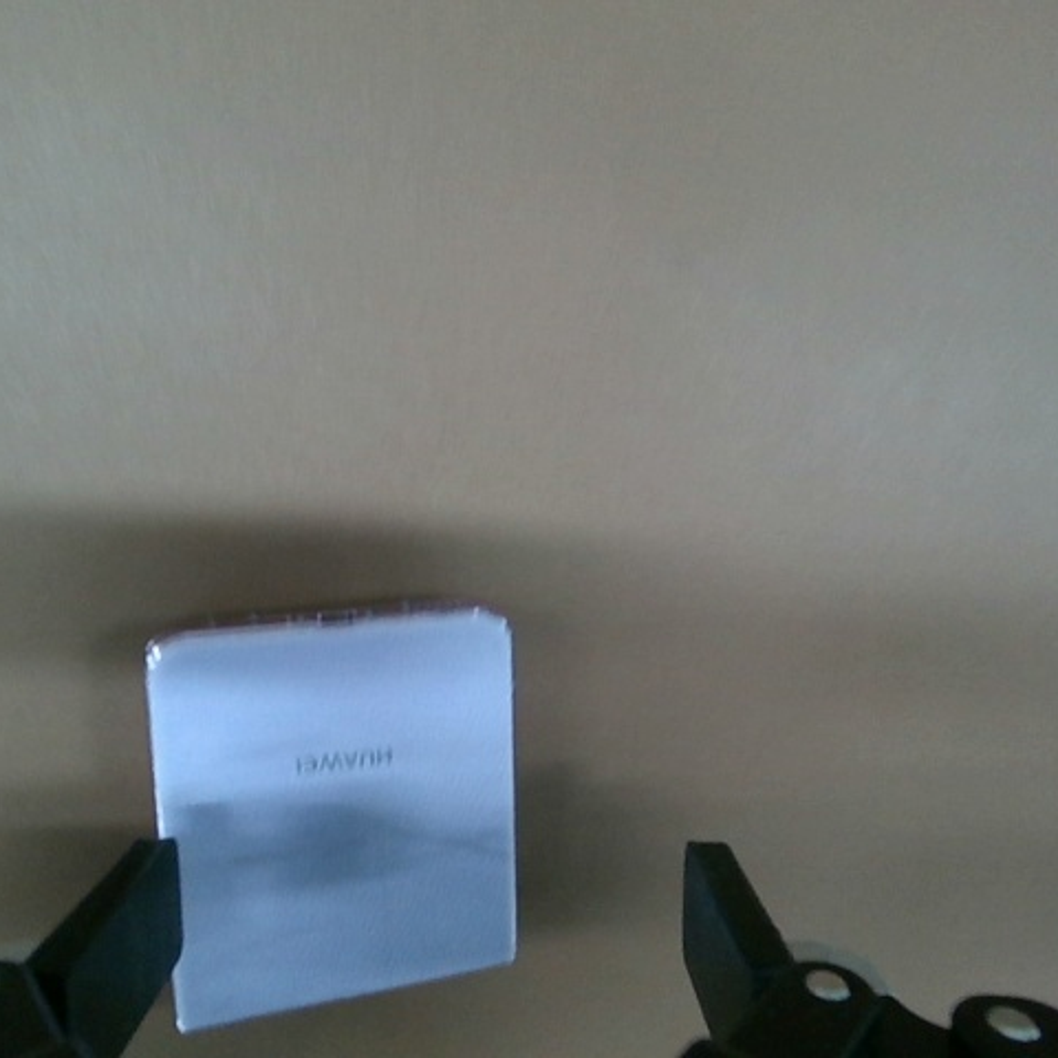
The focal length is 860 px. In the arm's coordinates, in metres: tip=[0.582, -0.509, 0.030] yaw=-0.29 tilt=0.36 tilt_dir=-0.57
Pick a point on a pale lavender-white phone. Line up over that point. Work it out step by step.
Pale lavender-white phone: at (331, 818)
Spot straight below the gripper: (423, 843)
Gap right in the image ~ -0.018 m
Gap up in the image ~ 0.009 m
Image right, in the arm's axes = (cos(yaw), sin(yaw)) = (cos(-0.29), sin(-0.29)) = (0.958, -0.286)
Image up, in the arm's axes = (-sin(yaw), cos(yaw)) = (0.286, 0.958)
Move = gap right * image right + gap up * image up = -0.018 * (0.958, -0.286) + 0.009 * (0.286, 0.958) = (-0.015, 0.014) m
Target = tip + move = (0.582, -0.509) + (-0.015, 0.014) = (0.567, -0.495) m
Distance to move = sqrt((-0.015)**2 + 0.014**2) = 0.021 m
Lined up already (within 0.02 m)? 0.021 >= 0.02, so no
